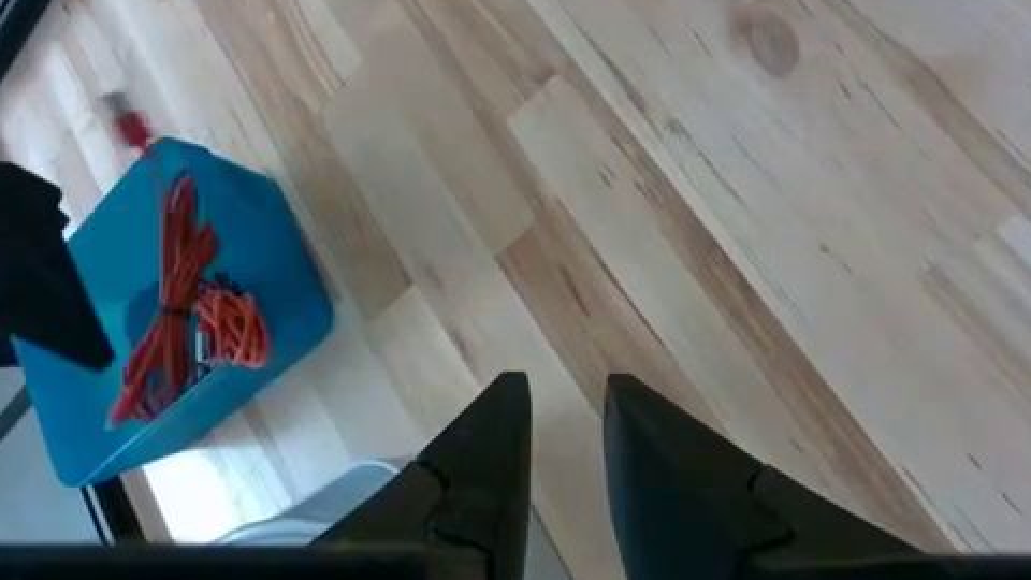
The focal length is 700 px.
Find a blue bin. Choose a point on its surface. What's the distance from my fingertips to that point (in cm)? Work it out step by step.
Where the fingertips would meet: at (576, 418), depth ≈ 11.0 cm
Blue bin: at (265, 261), depth ≈ 36.2 cm
Forward = object depth − fingertip depth = 36.2 − 11.0 = 25.2 cm
Right of the fingertips ≈ -13.9 cm
Down from the fingertips ≈ -3.8 cm
Distance = √(forward² + right² + down²) = √(25.2² + (-13.9)² + (-3.8)²) = 29.0 cm
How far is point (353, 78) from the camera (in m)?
0.390
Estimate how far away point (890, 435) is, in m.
0.265
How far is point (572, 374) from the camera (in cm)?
32.7
